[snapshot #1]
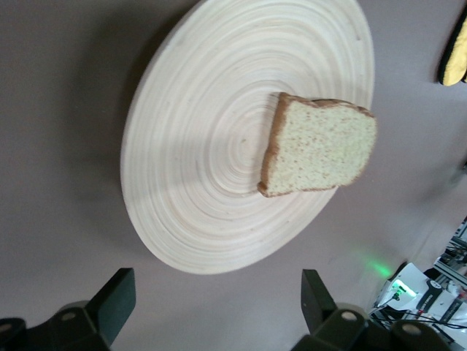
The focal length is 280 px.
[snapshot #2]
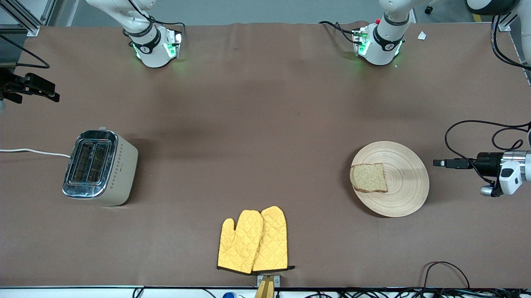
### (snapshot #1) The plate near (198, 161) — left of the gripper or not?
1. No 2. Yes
2

